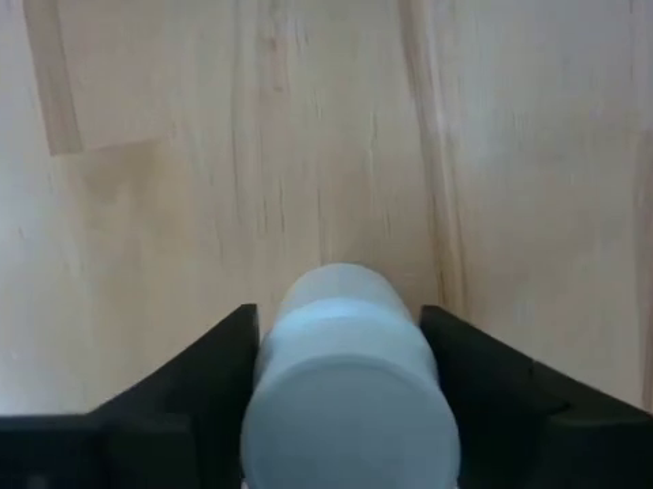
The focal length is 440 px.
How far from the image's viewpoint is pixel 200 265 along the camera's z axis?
0.14m

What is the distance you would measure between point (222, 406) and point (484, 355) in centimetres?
4.6

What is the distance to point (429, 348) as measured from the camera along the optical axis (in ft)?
0.28

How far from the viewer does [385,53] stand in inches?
5.18

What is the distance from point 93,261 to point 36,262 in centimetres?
2.1

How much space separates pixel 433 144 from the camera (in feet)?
0.44

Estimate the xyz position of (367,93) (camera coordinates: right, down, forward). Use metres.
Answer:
(0.012, -0.045, 0.133)

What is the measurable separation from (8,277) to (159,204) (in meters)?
0.06

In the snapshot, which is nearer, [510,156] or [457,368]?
[457,368]

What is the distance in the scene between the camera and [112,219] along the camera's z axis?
0.14 m

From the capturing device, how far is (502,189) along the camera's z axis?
0.442 feet

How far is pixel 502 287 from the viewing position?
135 millimetres

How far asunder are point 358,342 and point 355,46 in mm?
95

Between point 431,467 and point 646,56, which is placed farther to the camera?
point 646,56

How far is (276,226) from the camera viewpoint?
0.454ft

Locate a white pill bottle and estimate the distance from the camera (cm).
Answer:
(350,387), 7.0 cm

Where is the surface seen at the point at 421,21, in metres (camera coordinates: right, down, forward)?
(0.027, -0.064, 0.129)
